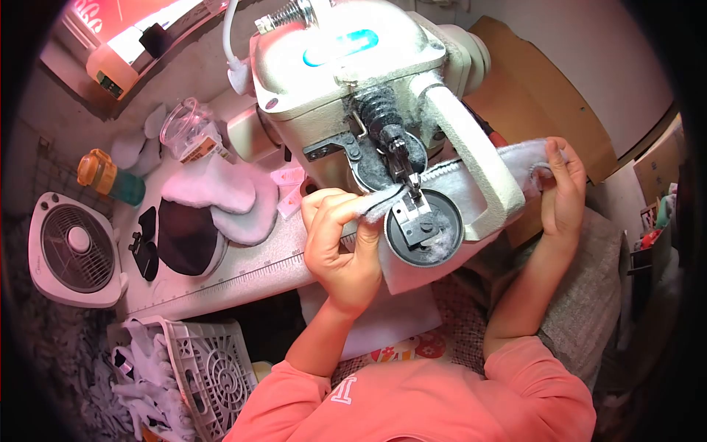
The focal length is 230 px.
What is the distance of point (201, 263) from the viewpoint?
0.293 metres

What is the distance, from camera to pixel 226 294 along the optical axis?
1.059ft

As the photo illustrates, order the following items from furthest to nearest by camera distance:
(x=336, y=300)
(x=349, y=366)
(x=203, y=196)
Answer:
(x=349, y=366) > (x=203, y=196) > (x=336, y=300)

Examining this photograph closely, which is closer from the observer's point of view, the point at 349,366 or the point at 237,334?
the point at 349,366

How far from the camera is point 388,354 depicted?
1.157ft

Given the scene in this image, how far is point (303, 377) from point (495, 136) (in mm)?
458

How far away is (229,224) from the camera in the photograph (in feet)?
0.999

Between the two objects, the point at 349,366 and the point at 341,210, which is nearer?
the point at 341,210

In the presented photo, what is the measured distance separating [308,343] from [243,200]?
0.225 meters

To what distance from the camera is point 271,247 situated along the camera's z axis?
1.079ft

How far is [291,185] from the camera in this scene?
349mm

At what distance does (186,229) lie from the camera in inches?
11.52

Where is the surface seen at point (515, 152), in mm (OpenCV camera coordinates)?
(147, -57, 155)

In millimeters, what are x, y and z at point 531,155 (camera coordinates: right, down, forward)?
(171, -57, 156)

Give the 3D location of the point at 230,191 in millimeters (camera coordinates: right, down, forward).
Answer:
(-183, -37, 313)

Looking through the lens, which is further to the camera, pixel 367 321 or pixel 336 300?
pixel 367 321

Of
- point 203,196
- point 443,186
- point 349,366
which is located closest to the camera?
point 443,186

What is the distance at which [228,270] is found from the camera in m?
0.329

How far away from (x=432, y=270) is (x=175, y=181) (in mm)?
403

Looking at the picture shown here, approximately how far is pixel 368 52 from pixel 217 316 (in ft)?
2.119

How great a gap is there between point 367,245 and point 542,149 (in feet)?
0.654

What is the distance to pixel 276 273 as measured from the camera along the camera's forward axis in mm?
318

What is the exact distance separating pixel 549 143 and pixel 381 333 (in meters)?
0.403
